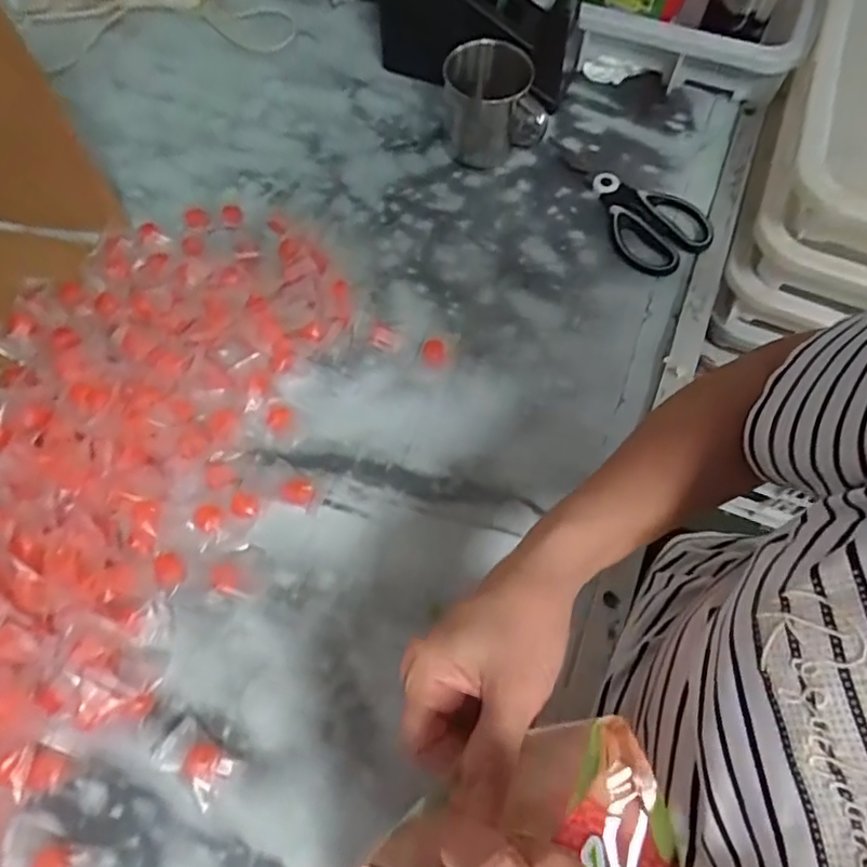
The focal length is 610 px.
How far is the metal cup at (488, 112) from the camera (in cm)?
59.6
